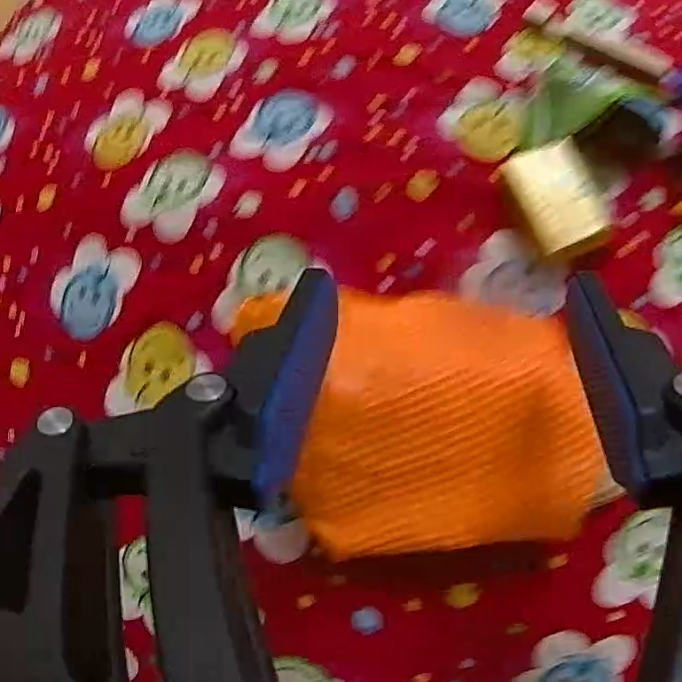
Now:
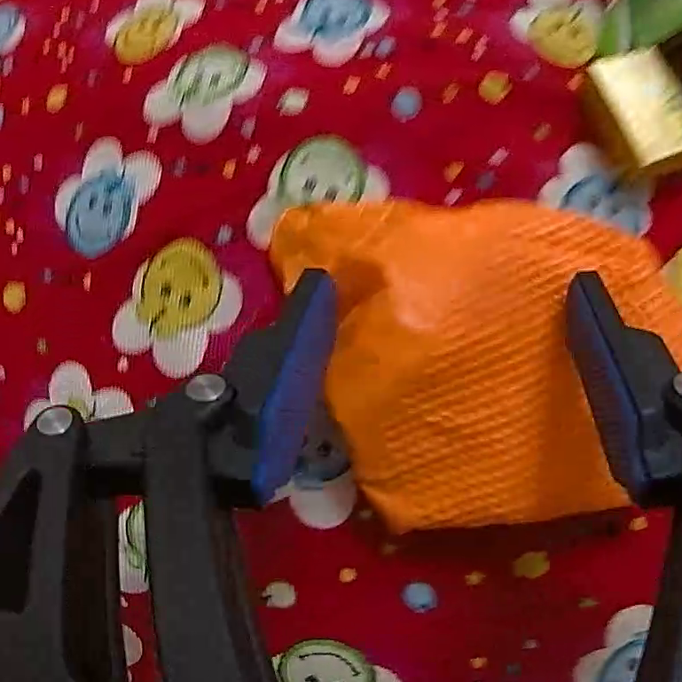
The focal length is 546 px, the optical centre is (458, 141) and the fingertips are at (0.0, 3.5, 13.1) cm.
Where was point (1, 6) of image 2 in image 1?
out of view
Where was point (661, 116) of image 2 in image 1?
[570, 204]
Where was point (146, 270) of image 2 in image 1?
[131, 350]
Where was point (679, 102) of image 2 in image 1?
[590, 188]
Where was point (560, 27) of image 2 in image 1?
[485, 122]
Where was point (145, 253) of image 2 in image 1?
[130, 336]
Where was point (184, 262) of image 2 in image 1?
[163, 343]
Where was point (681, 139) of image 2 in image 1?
[589, 224]
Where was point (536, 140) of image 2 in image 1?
[459, 231]
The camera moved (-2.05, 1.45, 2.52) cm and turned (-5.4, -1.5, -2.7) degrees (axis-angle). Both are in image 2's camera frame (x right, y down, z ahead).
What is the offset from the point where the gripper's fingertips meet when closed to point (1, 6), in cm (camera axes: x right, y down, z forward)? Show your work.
Same point in image 1: out of view, so can't triangulate
Estimated depth: about 17.9 cm
Right of the camera: about -21.0 cm
Down from the camera: about -6.2 cm
Offset = (right, down, depth) - fingertips = (-21.0, -6.2, 17.9) - (0.0, 3.5, 13.1) = (-21.0, -9.7, 4.8) cm
Between the fingers? no
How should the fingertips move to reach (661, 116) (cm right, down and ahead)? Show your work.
Same point in image 1: (570, 204)
Lens distortion: too large to triangulate
Estimated depth: about 16.5 cm
Right of the camera: about 6.4 cm
Down from the camera: about -0.8 cm
Offset = (right, down, depth) - fingertips = (6.4, -0.8, 16.5) - (0.0, 3.5, 13.1) = (6.4, -4.3, 3.4) cm
Between the fingers? no
